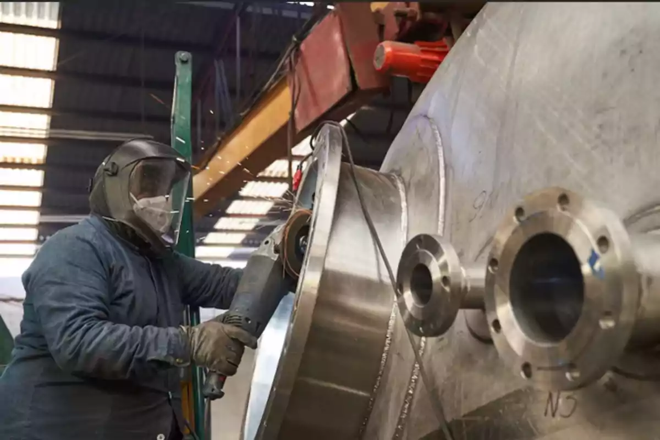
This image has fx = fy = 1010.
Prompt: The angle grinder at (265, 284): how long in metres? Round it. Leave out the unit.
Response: 0.5

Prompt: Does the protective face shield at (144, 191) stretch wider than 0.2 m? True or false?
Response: true

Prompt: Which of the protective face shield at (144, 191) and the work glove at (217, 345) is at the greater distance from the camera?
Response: protective face shield

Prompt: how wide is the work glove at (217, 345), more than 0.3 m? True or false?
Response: false

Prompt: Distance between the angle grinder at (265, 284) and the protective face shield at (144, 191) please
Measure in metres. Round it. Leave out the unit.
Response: 0.6

